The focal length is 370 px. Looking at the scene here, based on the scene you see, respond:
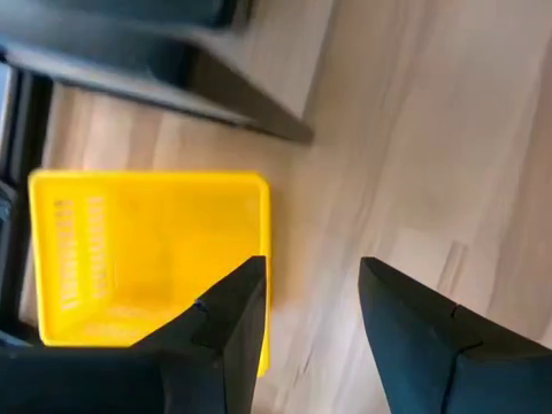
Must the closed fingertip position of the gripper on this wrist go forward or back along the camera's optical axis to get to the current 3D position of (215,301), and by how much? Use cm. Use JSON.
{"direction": "back", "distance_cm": 3.5}

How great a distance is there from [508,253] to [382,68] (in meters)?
0.137

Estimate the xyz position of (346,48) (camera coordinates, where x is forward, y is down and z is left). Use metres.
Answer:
(0.234, -0.100, -0.045)

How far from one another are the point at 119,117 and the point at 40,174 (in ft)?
0.238

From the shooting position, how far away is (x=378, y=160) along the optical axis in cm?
23.4

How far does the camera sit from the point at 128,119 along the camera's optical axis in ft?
0.886

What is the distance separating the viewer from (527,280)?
0.717 ft

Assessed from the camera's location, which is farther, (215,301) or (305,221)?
(305,221)

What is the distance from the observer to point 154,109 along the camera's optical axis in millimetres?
268

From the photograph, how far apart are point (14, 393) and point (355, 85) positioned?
0.233m

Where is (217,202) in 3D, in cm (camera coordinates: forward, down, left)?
(25.7, -0.3, 4.0)

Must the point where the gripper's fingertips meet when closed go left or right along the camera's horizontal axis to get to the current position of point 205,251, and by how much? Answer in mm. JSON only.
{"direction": "left", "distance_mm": 63}

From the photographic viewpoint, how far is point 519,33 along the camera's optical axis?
210mm

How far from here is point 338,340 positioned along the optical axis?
249 mm

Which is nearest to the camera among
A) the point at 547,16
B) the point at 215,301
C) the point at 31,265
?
the point at 215,301

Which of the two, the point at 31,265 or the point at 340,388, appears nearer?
the point at 340,388

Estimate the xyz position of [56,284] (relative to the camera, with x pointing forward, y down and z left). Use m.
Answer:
(0.237, 0.049, 0.138)

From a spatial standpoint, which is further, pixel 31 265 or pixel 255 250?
pixel 31 265

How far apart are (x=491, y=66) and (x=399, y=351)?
8.04 inches

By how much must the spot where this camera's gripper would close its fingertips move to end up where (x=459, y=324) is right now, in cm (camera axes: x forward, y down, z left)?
(-4.4, 0.1, -2.0)

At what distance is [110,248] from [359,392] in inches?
8.02

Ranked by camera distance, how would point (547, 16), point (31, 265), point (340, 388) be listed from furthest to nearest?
point (31, 265) > point (340, 388) > point (547, 16)

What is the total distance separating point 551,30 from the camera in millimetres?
206

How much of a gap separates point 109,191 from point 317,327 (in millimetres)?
176

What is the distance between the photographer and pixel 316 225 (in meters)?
0.247

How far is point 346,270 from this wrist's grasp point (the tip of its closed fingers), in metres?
0.141

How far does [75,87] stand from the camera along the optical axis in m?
0.283
